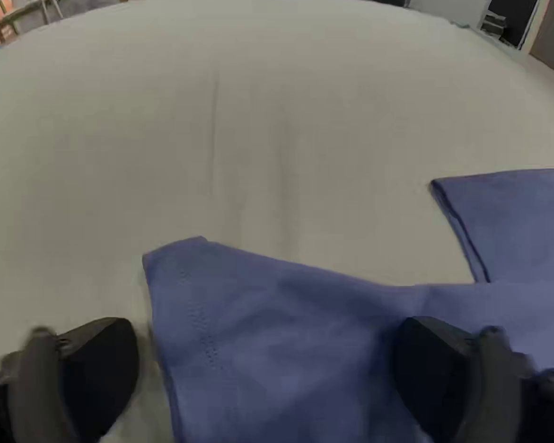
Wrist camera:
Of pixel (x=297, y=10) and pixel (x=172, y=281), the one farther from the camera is pixel (x=297, y=10).
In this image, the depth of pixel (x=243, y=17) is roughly 29 centimetres.
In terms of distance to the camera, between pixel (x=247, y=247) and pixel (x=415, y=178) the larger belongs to pixel (x=415, y=178).
